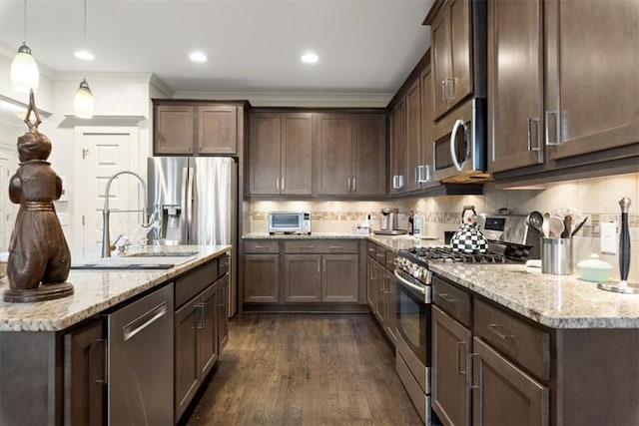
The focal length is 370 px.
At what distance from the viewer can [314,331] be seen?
3738 mm

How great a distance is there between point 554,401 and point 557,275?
0.75 m

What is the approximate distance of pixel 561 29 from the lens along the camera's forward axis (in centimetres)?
136

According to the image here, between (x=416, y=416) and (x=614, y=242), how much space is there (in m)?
1.40

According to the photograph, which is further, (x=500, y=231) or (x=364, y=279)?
(x=364, y=279)

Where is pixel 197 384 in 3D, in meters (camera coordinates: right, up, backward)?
(-0.73, -1.03, -2.22)

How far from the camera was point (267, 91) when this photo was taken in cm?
473

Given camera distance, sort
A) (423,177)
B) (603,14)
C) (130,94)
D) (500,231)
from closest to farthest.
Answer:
1. (603,14)
2. (500,231)
3. (423,177)
4. (130,94)

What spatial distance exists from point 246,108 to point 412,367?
3414mm

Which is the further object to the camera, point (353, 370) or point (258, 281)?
point (258, 281)

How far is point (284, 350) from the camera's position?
3211 mm

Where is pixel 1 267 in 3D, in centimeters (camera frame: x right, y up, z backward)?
(-125, -22, -146)

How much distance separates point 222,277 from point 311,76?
2.56 meters

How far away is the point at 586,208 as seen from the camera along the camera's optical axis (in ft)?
5.54

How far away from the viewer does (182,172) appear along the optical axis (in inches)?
159

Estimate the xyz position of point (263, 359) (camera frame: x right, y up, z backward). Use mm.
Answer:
(-459, -1195, -3018)

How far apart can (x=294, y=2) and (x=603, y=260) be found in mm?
2527

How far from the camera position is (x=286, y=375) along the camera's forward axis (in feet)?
8.93

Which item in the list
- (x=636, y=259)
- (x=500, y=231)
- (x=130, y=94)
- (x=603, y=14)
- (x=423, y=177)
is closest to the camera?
(x=603, y=14)

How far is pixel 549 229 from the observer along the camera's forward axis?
5.58 ft

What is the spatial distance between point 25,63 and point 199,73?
2.30 m

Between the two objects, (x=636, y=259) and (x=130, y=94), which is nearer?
(x=636, y=259)

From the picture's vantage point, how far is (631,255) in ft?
4.76
